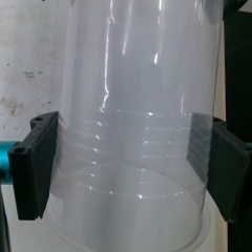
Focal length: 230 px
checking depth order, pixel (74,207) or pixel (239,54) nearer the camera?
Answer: pixel (74,207)
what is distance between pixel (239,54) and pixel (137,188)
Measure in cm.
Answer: 31.7cm
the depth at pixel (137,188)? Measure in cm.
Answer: 8.8cm
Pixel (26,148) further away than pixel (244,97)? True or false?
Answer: false
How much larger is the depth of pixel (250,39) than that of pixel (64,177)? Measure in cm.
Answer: 25.9cm
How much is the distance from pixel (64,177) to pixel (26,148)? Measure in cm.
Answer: 2.7cm
